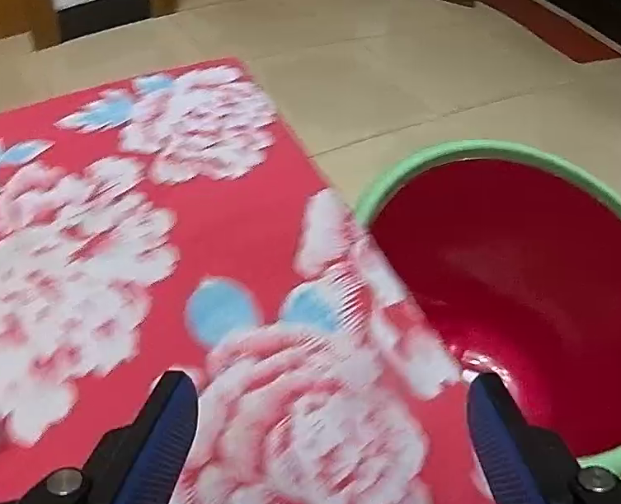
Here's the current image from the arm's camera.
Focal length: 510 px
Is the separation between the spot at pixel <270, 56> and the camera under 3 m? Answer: Yes
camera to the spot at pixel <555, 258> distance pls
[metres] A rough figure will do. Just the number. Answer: 0.39
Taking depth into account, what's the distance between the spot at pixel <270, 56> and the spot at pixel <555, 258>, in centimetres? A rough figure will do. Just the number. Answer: 133
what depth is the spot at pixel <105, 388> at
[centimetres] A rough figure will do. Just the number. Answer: 21
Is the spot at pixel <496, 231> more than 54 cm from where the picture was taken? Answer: No
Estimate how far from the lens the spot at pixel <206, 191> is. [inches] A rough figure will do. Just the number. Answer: 11
